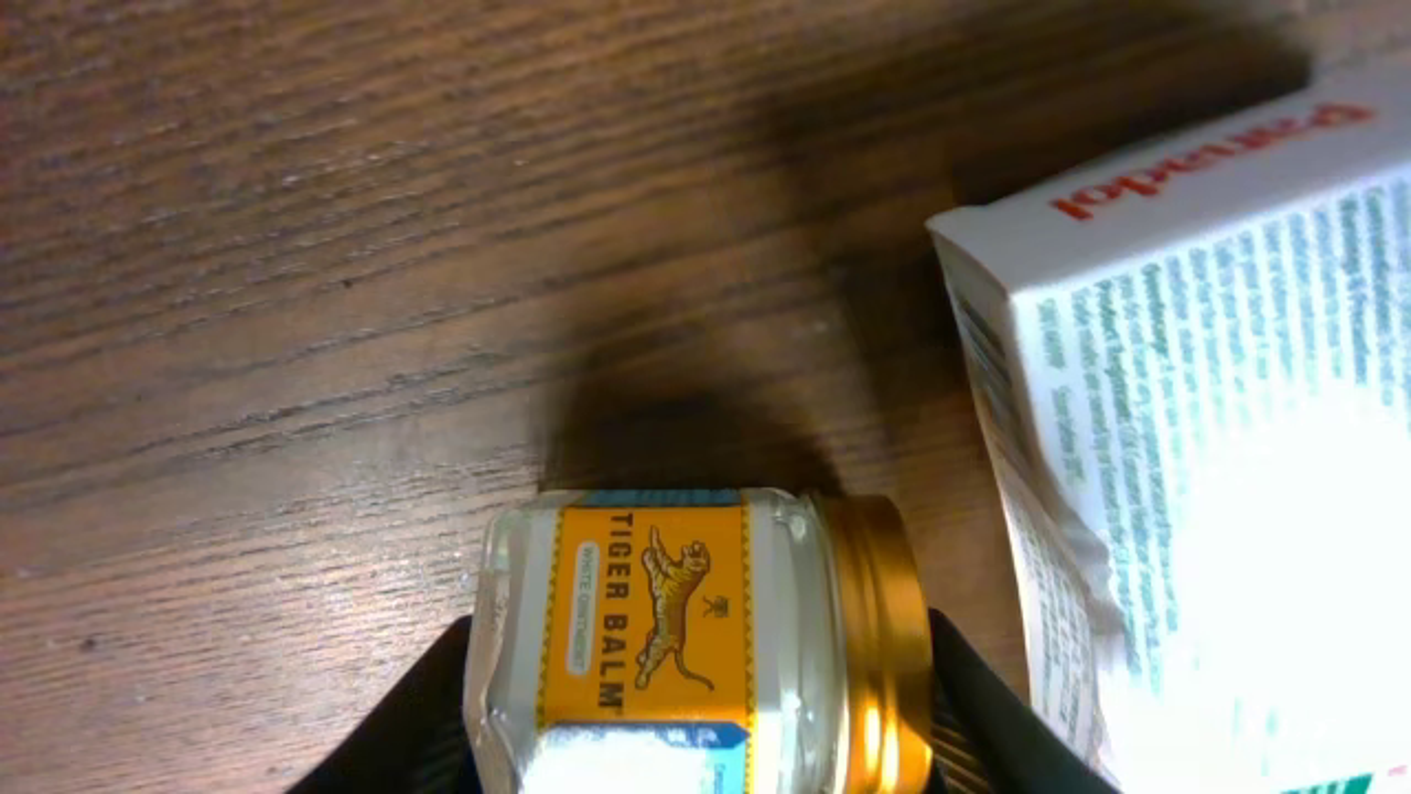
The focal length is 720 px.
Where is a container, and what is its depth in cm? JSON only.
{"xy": [702, 640], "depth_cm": 7.4}
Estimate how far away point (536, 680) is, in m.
0.073
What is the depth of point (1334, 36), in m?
0.081
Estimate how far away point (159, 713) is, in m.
0.127
